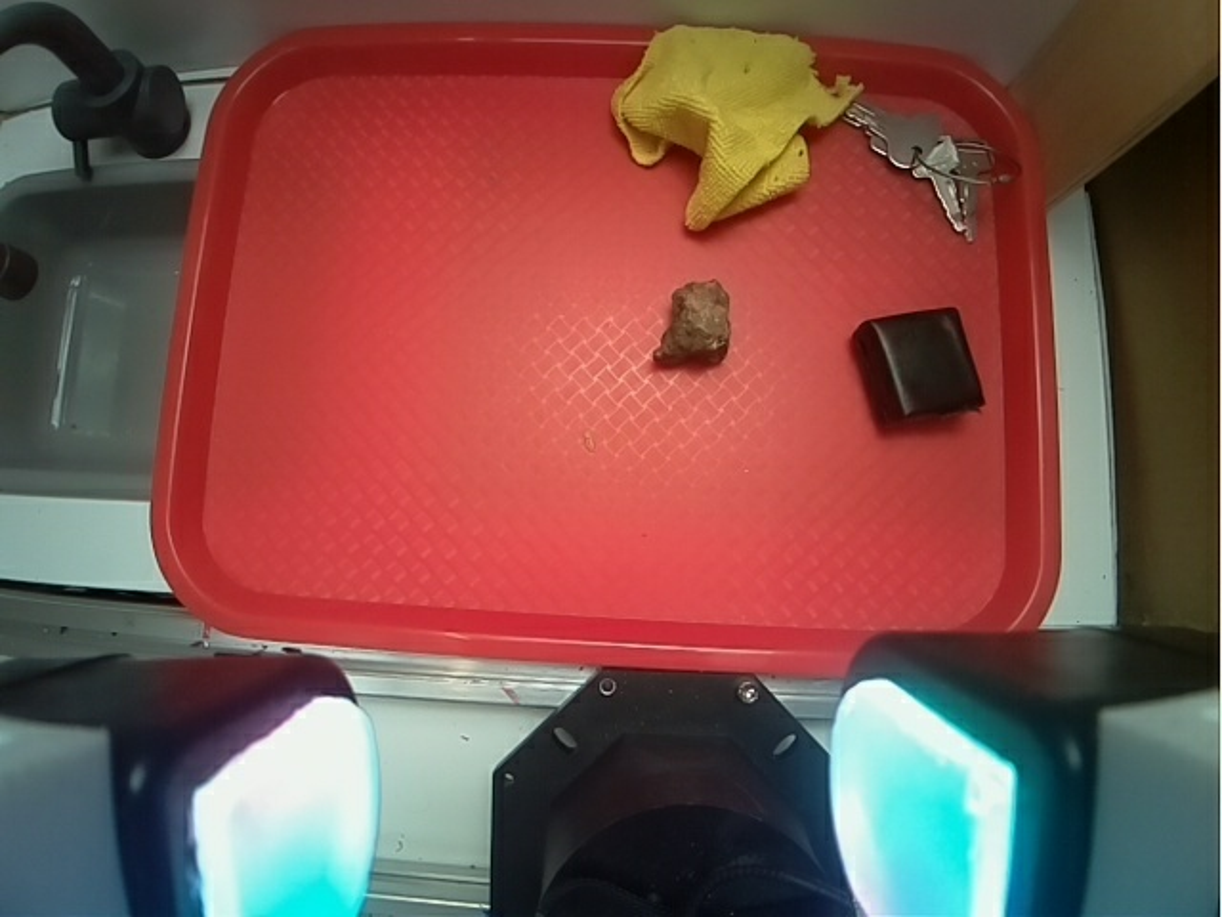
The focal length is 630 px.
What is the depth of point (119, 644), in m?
0.304
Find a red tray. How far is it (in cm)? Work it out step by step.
Pixel: (384, 574)
Edge pixels: (175, 324), (1052, 369)
Apparent size = √((1052 − 175)² + (369 − 324)²) = 878 px
True size ≈ 41.9 cm
Distance from the camera = focal length × true size / apparent size = 630 × 41.9 / 878 = 30.1 cm
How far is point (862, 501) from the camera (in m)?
0.294
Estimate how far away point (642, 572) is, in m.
0.292
